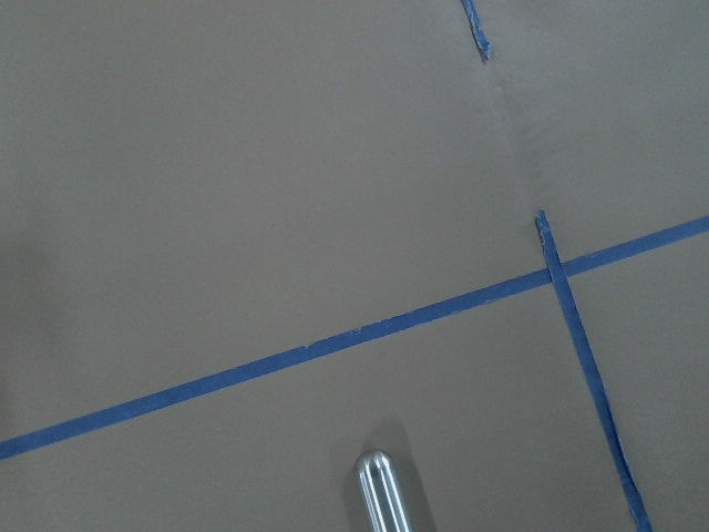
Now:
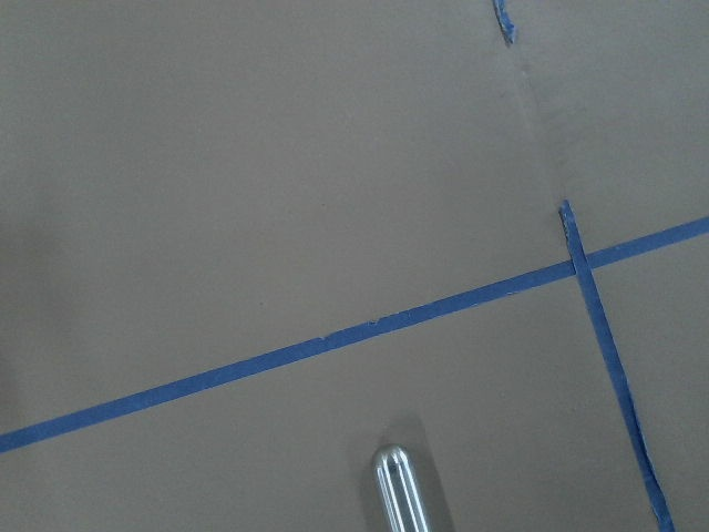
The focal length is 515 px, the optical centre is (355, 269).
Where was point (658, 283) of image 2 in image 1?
[632, 289]
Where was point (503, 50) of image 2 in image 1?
[479, 66]
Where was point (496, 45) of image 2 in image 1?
[473, 62]
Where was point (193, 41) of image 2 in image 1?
[179, 61]
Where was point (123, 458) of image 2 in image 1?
[113, 466]
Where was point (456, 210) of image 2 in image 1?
[436, 221]
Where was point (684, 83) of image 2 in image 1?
[654, 97]
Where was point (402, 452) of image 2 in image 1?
[384, 457]
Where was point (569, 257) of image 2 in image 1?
[546, 266]
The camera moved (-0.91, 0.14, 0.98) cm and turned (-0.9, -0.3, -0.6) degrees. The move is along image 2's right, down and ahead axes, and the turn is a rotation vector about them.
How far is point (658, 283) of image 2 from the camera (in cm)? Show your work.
In image 1: (632, 289)
Lens distortion: small
With the camera's turn undone = (632, 289) rotated by (0.9, 0.3, 0.6) degrees = (635, 284)
Shift in x = 635 - 658 = -23 px
Pixels from centre = 635 - 355 = 280 px
Depth = (focal length * move right - pixels from centre * move ahead) / shift = (515 * (-0.91) - 280 * 0.98) / (-23) = (-468.65 - 274.4) / (-23) = -743.05 / (-23) = 32.3 cm
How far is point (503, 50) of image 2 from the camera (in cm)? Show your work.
In image 1: (479, 66)
Lens distortion: small
With the camera's turn undone = (479, 66) rotated by (0.9, 0.3, 0.6) degrees = (485, 58)
Shift in x = 485 - 503 = -18 px
Pixels from centre = 485 - 355 = 130 px
Depth = (focal length * move right - pixels from centre * move ahead) / shift = (515 * (-0.91) - 130 * 0.98) / (-18) = (-468.65 - 127.4) / (-18) = -596.05 / (-18) = 33.1 cm
